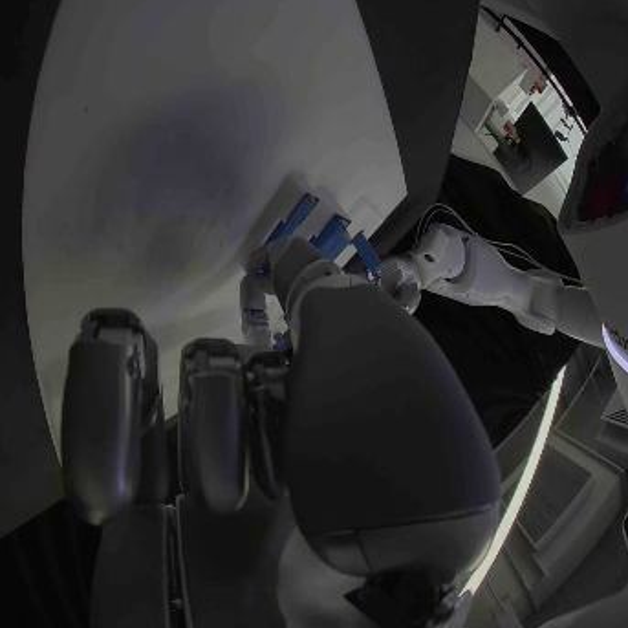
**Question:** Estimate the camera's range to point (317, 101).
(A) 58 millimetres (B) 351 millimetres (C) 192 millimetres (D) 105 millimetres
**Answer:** (D)

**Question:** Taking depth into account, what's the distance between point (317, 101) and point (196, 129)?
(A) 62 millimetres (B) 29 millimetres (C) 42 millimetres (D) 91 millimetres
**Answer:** (A)

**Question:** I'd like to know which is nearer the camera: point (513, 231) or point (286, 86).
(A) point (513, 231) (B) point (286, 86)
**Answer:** (B)

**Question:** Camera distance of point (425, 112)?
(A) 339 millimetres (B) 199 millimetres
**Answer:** (B)

